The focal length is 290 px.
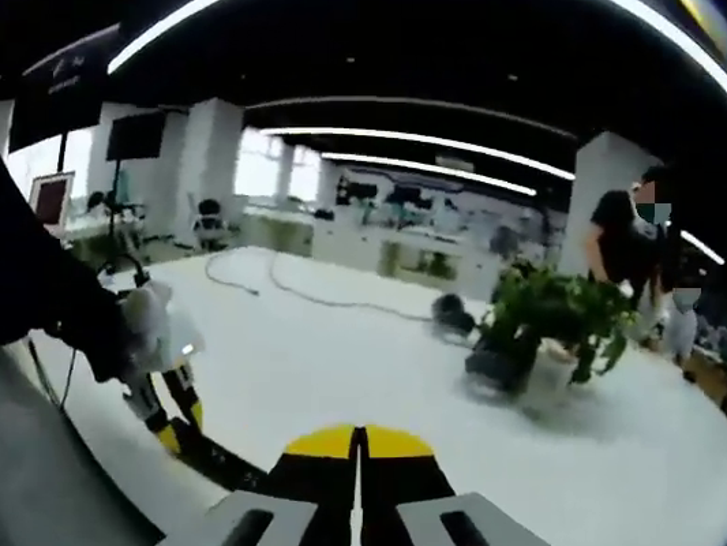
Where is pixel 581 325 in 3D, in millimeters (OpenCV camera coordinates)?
(412, 93, 422)

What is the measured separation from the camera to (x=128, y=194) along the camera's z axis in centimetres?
146.0

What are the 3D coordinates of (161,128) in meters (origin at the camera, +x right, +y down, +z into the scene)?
(-1.392, -1.029, 1.461)

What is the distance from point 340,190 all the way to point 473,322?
469.8 cm

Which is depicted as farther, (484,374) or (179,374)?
(484,374)

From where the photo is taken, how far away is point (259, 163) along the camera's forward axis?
4.839 m

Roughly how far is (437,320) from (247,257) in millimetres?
868

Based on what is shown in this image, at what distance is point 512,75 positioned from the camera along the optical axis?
2.042 meters

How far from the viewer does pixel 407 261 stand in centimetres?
429.6

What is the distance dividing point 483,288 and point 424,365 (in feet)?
7.812

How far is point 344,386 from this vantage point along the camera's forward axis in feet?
1.506

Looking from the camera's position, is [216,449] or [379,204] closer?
[216,449]

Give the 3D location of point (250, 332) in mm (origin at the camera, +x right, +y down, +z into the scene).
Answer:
(-243, 127, 577)

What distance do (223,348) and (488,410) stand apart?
0.507 metres

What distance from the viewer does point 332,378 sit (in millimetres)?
475

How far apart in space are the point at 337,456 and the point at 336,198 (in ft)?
17.074

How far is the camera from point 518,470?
0.967 feet

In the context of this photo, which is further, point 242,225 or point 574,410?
point 242,225

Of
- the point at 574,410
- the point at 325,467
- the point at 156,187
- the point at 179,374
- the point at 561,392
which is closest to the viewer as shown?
the point at 325,467

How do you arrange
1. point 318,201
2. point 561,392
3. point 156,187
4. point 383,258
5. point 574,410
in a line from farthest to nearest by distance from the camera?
1. point 318,201
2. point 156,187
3. point 383,258
4. point 574,410
5. point 561,392

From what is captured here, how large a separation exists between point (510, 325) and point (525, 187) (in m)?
4.700

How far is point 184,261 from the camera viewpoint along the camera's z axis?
0.983 metres

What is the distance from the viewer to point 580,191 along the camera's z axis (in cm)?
272.6
